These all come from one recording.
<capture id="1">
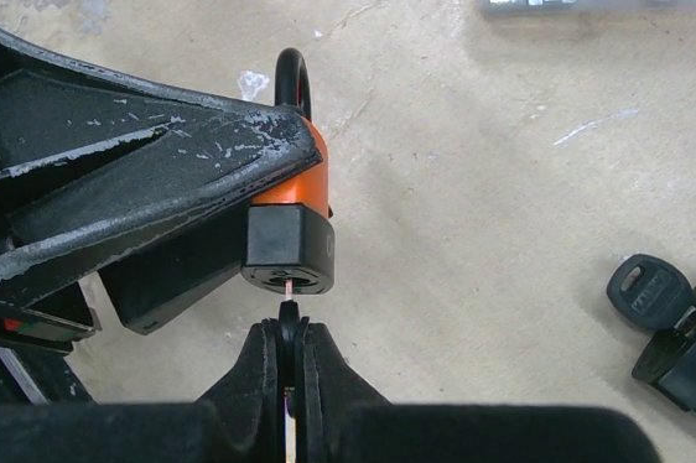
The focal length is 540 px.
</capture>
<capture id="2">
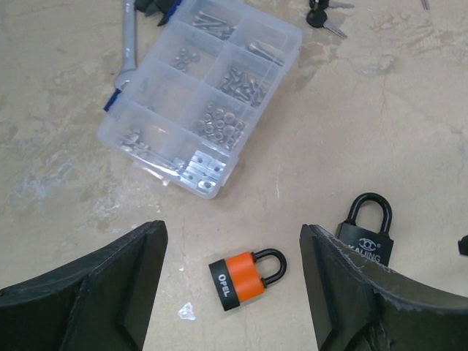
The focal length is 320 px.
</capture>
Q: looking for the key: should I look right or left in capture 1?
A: Right.
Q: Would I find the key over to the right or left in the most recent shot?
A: Right.
